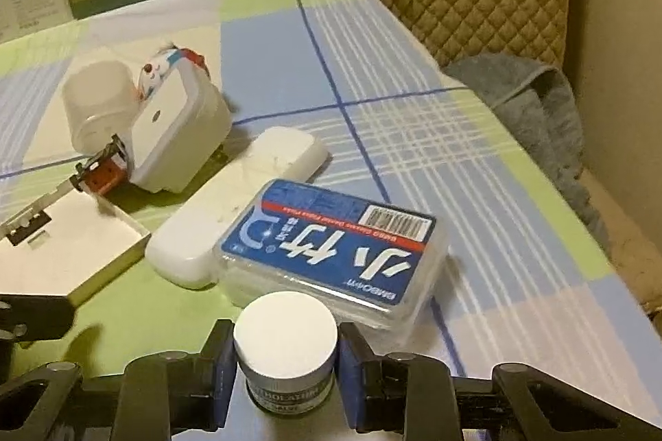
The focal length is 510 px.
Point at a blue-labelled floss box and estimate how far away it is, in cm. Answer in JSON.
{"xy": [335, 261], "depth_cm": 18.9}
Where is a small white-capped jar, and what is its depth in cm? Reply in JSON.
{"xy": [285, 354], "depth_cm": 12.8}
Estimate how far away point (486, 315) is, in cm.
19.8
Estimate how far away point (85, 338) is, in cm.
21.3
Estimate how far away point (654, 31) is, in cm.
58.5
